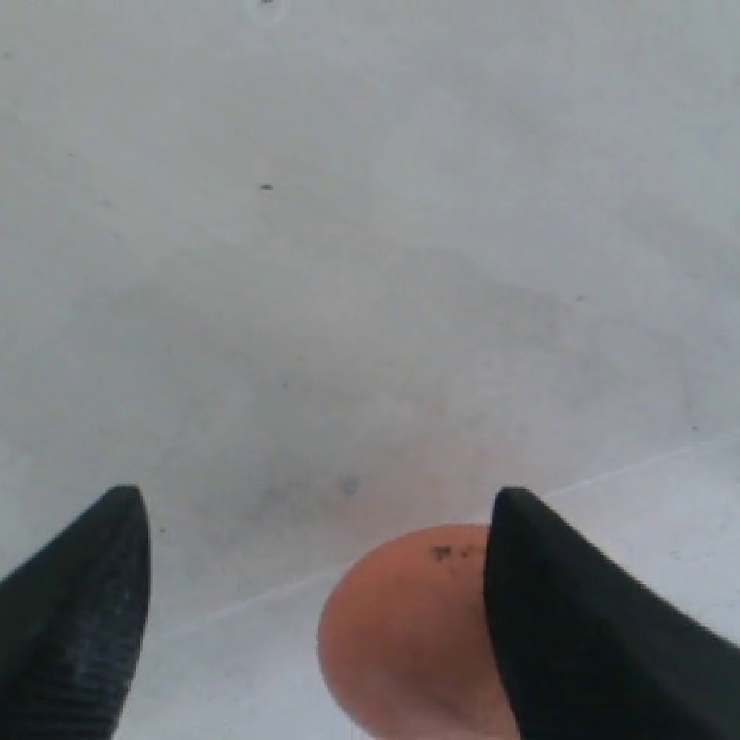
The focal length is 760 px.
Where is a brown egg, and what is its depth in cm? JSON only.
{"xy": [406, 651], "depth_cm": 12.1}
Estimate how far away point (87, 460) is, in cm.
16.1
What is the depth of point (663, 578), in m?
0.173
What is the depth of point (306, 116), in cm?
14.4
